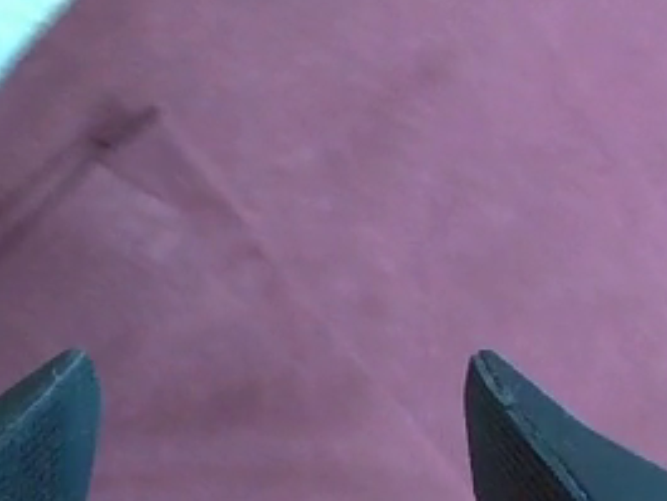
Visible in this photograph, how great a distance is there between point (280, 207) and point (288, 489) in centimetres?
6.6

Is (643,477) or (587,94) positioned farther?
(587,94)

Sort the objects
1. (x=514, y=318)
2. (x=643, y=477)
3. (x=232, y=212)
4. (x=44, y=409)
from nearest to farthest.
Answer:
(x=643, y=477) → (x=44, y=409) → (x=232, y=212) → (x=514, y=318)

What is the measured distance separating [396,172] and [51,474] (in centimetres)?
14.0

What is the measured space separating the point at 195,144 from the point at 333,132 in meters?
0.04

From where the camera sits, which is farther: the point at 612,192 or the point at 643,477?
the point at 612,192

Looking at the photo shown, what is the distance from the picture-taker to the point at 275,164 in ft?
0.75

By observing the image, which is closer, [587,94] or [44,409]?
[44,409]

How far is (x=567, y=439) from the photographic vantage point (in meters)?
0.11

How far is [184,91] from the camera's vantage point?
0.22 meters

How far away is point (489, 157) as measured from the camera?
255 millimetres

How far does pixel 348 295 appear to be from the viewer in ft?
0.78

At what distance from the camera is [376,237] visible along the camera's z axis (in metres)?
0.24

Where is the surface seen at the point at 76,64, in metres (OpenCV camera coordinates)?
(-0.055, -0.040, 0.208)

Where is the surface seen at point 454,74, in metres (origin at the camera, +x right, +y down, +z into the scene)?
(0.030, -0.045, 0.250)

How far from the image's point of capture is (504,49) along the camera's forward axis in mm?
256

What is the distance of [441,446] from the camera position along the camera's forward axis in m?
0.25

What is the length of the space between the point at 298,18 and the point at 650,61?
0.11 metres

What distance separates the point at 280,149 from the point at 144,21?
42mm

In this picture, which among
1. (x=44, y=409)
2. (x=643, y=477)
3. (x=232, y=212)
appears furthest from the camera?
(x=232, y=212)

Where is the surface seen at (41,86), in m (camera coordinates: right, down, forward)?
(-0.061, -0.034, 0.205)

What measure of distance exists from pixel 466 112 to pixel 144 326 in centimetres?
9.8

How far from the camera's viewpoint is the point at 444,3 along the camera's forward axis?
248 mm
